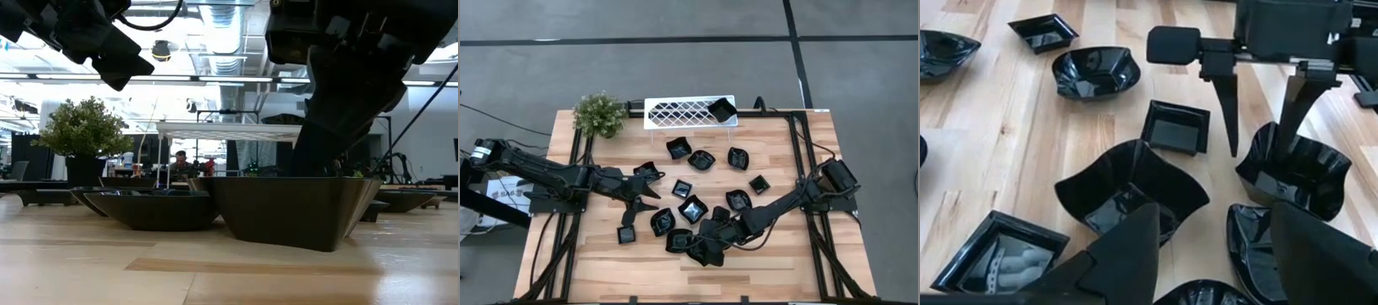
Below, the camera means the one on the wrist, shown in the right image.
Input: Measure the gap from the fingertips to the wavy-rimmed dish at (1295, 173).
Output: 23.7 centimetres
